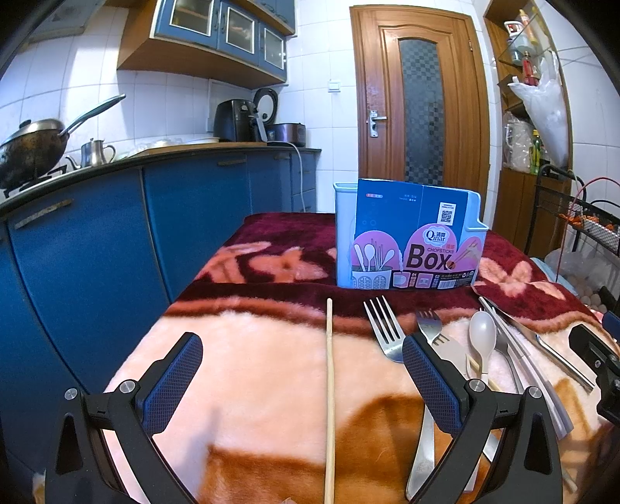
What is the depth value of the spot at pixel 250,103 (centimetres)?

103.8cm from the camera.

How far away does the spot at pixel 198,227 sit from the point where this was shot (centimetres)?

Approximately 70.2cm.

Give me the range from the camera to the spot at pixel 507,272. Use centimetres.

29.0cm, roughly.

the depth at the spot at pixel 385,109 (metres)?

1.185m.

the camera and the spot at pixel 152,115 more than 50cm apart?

yes

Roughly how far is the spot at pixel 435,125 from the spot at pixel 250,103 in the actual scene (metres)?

Around 1.086m, point to point.

